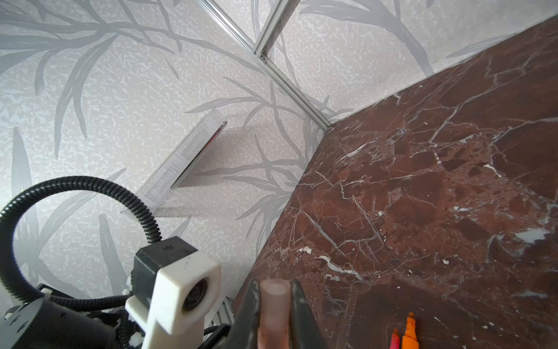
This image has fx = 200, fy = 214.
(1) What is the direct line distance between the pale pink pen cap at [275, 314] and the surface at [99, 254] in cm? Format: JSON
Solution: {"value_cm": 68.6}
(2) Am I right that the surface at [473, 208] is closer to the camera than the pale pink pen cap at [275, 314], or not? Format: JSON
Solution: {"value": false}
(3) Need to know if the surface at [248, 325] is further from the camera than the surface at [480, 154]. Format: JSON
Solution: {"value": false}
